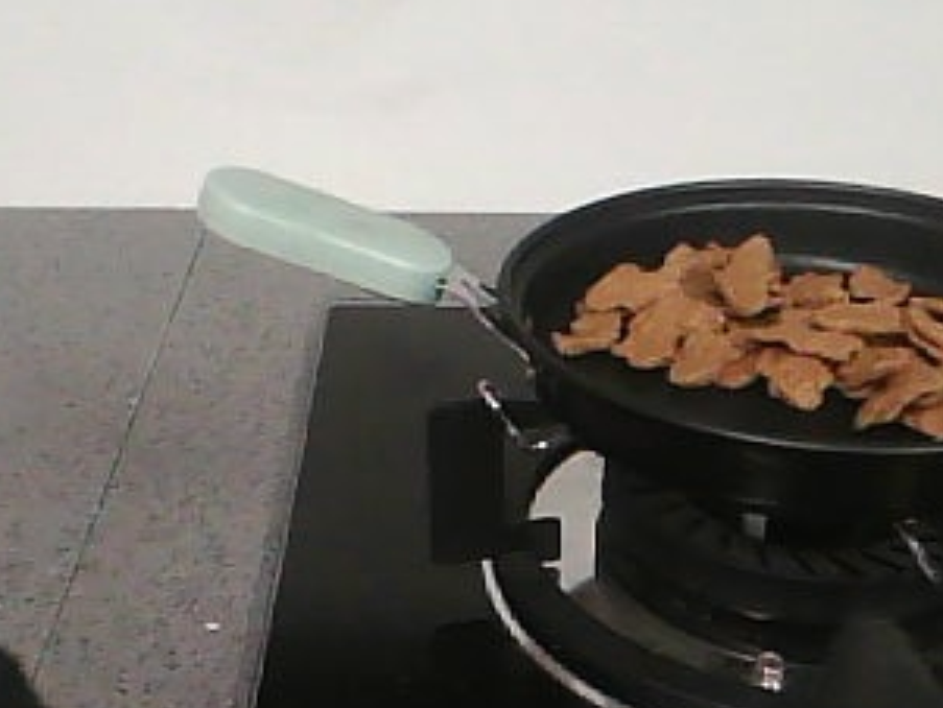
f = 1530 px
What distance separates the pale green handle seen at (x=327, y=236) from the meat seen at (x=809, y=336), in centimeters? 13.1 cm
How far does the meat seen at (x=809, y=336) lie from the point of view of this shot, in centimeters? 40.5 cm
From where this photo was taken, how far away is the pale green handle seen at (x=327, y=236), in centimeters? 37.3 cm
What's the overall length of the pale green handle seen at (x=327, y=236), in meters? 0.064 m
